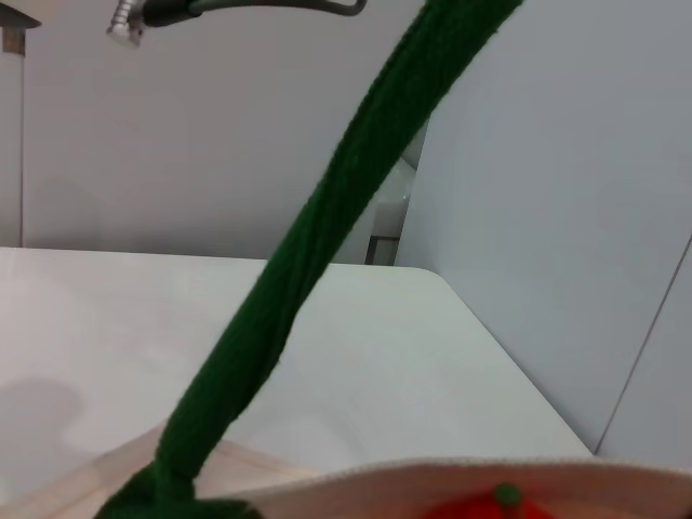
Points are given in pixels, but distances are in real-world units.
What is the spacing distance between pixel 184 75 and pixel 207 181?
0.397ft

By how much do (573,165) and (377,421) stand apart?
0.906 feet

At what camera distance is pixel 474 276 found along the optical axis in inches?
28.67

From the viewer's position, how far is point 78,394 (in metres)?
0.475

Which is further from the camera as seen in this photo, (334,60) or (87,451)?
(334,60)

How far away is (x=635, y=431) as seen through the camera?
1.646 feet

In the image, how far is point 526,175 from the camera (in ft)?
2.096

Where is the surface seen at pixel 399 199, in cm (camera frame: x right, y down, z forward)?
(6.1, -8.2, 86.5)

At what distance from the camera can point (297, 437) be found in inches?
18.73

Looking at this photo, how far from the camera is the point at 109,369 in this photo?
507mm

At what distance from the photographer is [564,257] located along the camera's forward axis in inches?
22.96

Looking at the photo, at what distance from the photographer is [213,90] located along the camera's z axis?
71.3cm

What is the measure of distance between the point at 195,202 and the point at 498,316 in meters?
0.368

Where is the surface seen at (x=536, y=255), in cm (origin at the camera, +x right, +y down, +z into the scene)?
(17.4, -0.5, 62.2)

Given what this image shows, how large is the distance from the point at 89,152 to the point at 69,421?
1.144ft

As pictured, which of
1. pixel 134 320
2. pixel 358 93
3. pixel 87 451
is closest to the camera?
pixel 87 451

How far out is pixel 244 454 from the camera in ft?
1.450

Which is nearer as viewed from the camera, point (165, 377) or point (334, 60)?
point (165, 377)

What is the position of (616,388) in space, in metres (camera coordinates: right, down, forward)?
(0.208, 0.101, 0.521)

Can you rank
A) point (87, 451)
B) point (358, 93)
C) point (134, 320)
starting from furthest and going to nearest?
point (358, 93), point (134, 320), point (87, 451)

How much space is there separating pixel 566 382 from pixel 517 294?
10.4cm

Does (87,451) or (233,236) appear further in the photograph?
(233,236)

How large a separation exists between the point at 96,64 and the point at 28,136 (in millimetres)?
102
